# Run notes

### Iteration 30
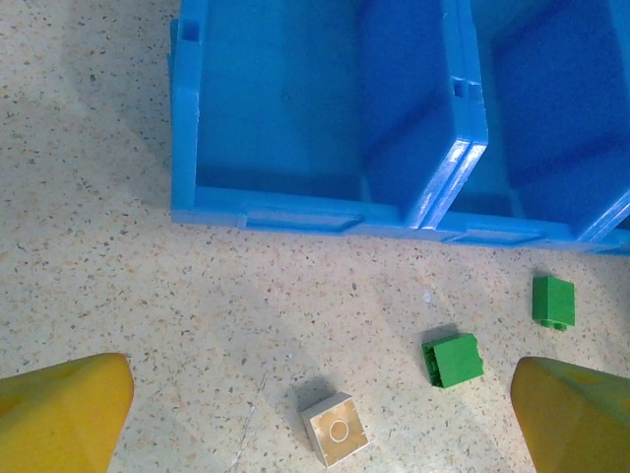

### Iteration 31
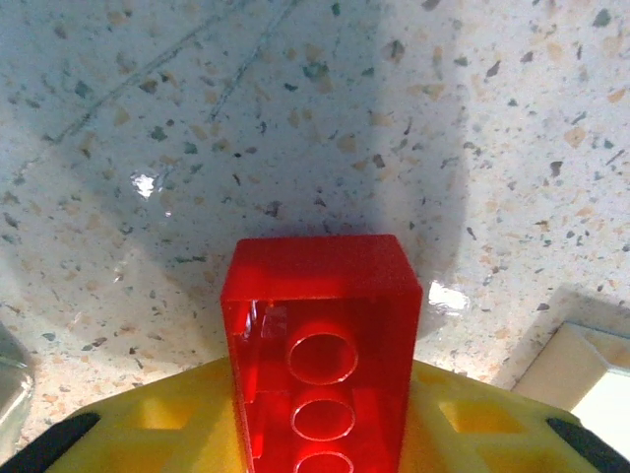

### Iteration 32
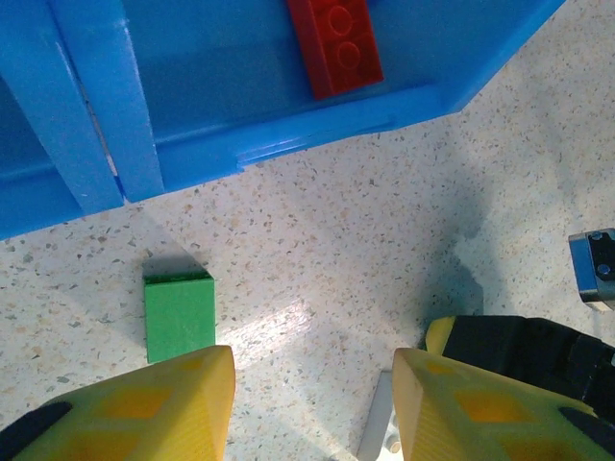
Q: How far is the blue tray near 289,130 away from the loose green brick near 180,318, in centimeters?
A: 10.0 cm.
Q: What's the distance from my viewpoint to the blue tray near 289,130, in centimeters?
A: 14.2 cm.
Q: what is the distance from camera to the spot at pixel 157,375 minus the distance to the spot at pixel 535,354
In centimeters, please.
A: -12.0 cm.
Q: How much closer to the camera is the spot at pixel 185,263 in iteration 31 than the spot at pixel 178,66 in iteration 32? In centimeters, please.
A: 8.6 cm.
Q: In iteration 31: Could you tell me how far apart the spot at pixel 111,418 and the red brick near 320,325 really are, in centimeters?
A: 3.8 cm.
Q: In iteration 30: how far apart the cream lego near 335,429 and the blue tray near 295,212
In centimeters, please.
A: 13.7 cm.
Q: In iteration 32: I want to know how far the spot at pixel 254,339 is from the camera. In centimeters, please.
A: 21.0 cm.
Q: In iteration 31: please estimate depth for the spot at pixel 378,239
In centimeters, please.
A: 7.9 cm.
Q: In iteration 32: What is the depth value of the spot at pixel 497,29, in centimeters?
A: 14.0 cm.
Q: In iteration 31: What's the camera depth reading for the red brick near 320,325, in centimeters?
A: 7.1 cm.
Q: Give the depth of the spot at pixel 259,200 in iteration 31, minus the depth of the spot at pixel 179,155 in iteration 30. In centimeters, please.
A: -11.2 cm.
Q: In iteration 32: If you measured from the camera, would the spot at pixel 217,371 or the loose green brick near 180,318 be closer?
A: The spot at pixel 217,371.
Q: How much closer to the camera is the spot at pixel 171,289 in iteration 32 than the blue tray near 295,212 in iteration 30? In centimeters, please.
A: 5.5 cm.
